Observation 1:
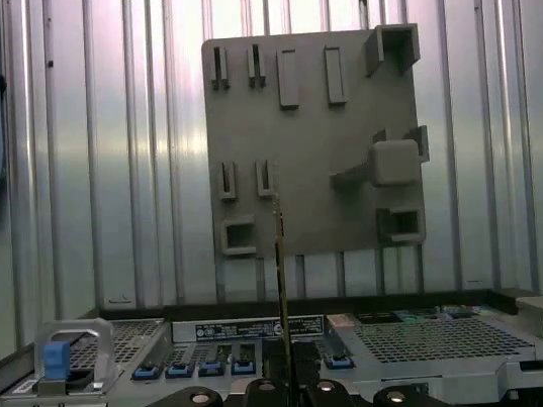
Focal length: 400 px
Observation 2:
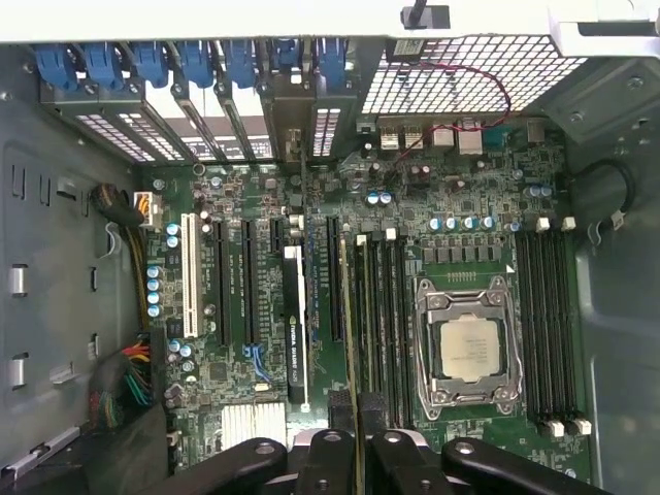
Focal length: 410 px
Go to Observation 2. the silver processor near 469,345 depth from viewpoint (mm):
297
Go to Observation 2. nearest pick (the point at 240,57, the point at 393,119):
point at 240,57
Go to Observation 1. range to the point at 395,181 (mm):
256
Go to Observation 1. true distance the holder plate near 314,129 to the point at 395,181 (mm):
152
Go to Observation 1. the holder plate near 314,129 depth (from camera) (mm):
392
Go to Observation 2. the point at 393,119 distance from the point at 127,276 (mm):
211
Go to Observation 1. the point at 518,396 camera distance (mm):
369
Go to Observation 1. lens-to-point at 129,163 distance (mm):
391
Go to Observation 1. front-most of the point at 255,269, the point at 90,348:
point at 90,348
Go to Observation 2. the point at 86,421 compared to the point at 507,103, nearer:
point at 86,421
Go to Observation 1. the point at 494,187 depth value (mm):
407
